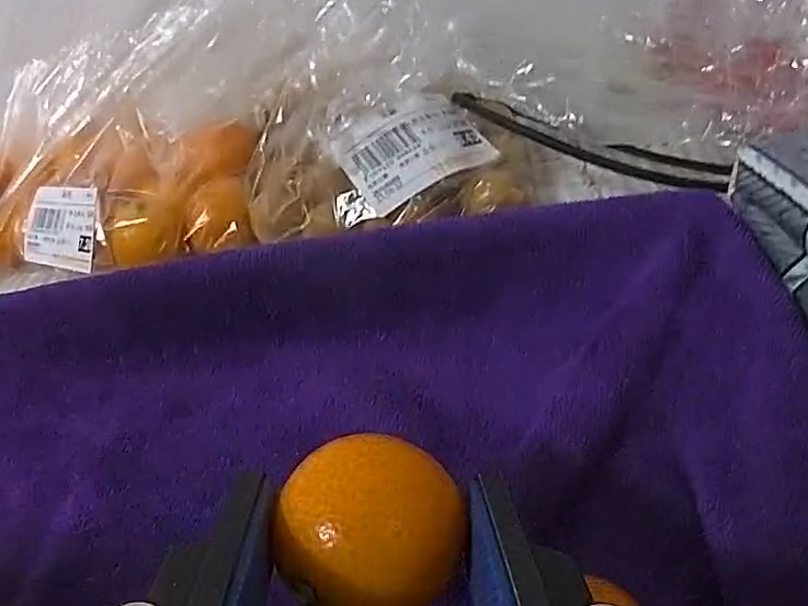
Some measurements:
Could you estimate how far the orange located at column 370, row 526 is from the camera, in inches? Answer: ~4.2 inches
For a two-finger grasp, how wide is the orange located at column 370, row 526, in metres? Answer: ~0.033 metres
